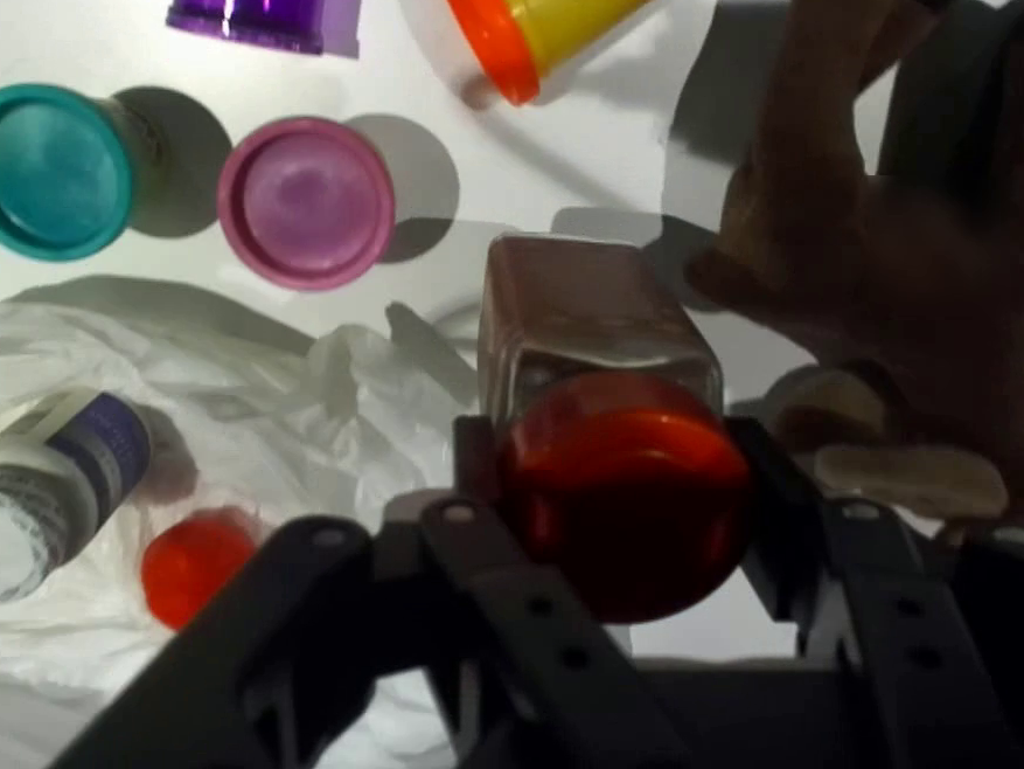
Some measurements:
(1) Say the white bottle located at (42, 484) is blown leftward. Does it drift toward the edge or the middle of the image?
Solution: the edge
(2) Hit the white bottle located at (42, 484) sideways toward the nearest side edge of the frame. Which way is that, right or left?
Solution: left
